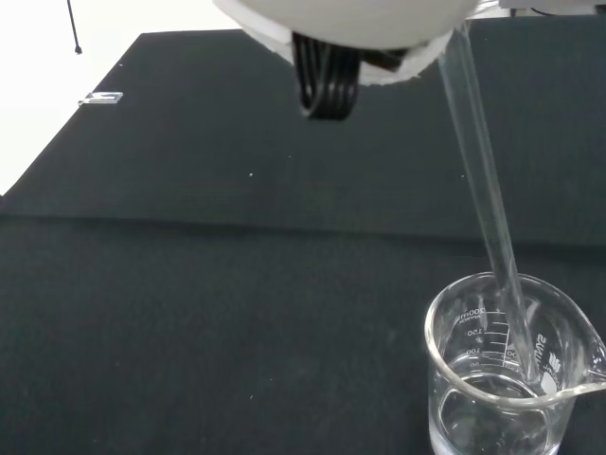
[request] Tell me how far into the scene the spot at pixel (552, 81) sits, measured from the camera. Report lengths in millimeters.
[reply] It's about 545 millimeters away.
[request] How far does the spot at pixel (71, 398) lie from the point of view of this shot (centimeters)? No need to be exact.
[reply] Its depth is about 37 centimeters.
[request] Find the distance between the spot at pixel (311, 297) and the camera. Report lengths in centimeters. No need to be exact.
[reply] It's 40 centimeters away.
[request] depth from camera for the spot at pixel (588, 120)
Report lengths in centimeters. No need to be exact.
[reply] 50 centimeters from the camera.
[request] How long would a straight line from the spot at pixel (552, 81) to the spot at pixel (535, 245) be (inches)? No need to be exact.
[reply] Approximately 8 inches.
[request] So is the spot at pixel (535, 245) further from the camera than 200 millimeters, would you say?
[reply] Yes.
